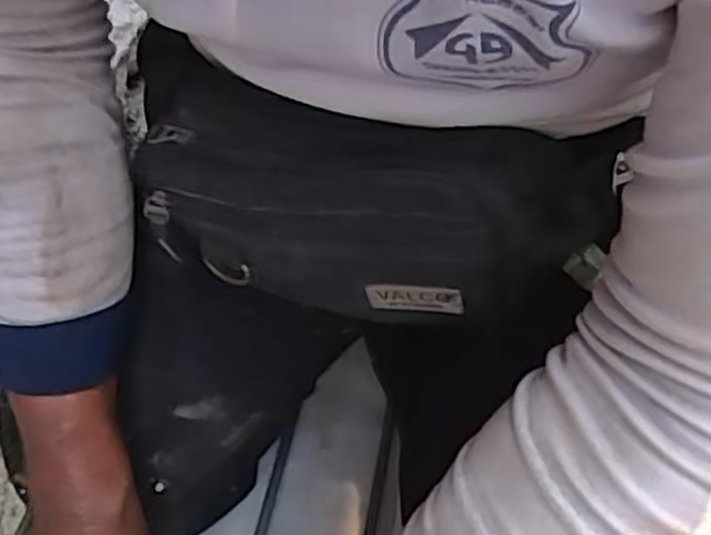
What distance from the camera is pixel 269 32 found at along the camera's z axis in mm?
266

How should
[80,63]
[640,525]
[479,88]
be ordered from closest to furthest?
[640,525]
[479,88]
[80,63]

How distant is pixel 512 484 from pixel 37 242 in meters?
0.255

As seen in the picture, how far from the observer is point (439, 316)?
1.220 ft

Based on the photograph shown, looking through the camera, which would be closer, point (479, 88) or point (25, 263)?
point (479, 88)

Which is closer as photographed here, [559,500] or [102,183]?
[559,500]

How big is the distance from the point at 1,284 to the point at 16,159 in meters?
0.063

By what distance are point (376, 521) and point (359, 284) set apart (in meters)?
0.270

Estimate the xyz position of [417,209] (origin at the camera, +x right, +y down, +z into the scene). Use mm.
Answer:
(26, -24, 326)

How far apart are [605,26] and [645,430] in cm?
12.0

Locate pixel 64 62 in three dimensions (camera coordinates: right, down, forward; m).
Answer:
(-0.140, -0.099, 0.374)

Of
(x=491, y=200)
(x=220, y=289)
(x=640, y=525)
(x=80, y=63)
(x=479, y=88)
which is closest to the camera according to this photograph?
(x=640, y=525)

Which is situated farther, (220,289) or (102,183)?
(220,289)

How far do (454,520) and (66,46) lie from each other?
0.282 meters

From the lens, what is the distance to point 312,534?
0.575 m

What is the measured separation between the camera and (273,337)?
0.459 metres

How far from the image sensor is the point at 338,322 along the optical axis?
1.497 feet

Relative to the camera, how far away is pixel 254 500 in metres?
0.587

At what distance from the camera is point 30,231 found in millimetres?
379

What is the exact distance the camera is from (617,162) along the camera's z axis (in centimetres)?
35.1

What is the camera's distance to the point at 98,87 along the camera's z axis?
39.6cm

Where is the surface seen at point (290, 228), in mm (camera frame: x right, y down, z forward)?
(-30, -18, 353)
